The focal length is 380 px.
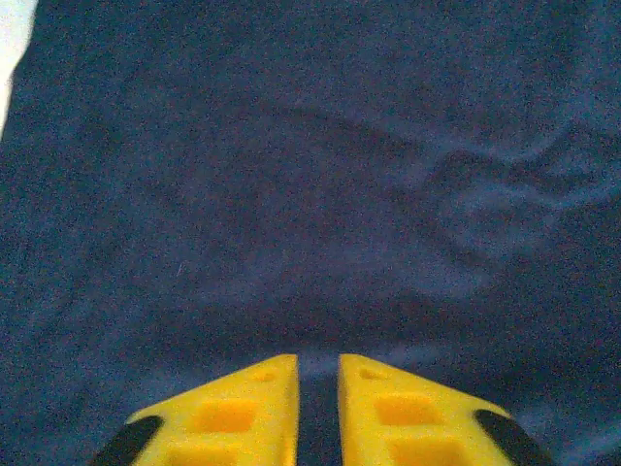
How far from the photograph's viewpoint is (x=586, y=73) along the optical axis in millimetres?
148

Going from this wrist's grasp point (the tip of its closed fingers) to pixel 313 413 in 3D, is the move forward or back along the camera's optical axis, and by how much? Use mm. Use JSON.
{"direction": "forward", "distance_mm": 54}

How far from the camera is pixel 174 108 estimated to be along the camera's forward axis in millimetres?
154

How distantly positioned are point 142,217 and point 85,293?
0.038 m

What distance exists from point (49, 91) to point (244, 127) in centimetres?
8.2

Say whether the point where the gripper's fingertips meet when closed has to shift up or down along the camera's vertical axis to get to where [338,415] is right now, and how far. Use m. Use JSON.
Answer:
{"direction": "down", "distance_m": 0.036}

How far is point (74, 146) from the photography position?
6.08 inches

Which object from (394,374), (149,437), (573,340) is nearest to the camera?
(149,437)

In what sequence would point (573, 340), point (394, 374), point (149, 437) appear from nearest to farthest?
point (149, 437) → point (394, 374) → point (573, 340)

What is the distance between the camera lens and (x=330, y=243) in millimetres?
151

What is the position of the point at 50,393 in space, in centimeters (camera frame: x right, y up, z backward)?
(-10.6, -6.5, -15.3)

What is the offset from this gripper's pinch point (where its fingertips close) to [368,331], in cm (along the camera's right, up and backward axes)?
(2.0, -0.3, -5.4)

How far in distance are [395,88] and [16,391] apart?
196mm

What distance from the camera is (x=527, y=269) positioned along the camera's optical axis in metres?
0.144

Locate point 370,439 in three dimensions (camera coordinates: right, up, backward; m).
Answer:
(0.009, -0.031, -0.057)

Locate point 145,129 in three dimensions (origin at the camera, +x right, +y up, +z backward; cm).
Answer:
(-6.7, 4.2, -15.4)

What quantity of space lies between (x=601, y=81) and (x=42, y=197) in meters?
0.227

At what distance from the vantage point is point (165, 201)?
0.502ft

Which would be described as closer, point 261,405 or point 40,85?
point 261,405

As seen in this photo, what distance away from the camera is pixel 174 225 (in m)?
0.153

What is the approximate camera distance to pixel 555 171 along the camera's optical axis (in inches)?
5.73

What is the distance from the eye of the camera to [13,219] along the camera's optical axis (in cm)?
15.5

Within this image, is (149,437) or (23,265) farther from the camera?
(23,265)

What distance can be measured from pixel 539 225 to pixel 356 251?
70 millimetres

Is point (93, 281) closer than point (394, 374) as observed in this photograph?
No

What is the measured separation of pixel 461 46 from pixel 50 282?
19.1cm

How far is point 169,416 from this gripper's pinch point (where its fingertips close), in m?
0.039
